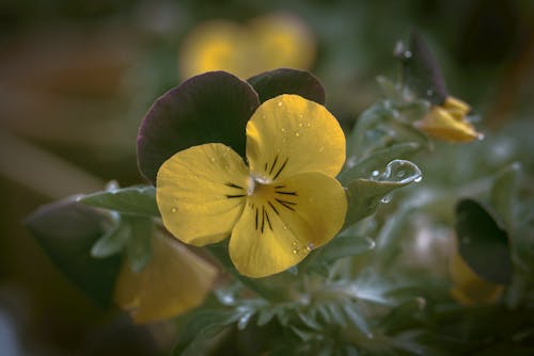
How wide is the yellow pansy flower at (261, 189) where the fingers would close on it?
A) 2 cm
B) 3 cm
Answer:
B
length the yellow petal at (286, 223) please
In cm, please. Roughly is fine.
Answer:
2 cm
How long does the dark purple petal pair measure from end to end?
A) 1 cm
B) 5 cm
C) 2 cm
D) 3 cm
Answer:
D
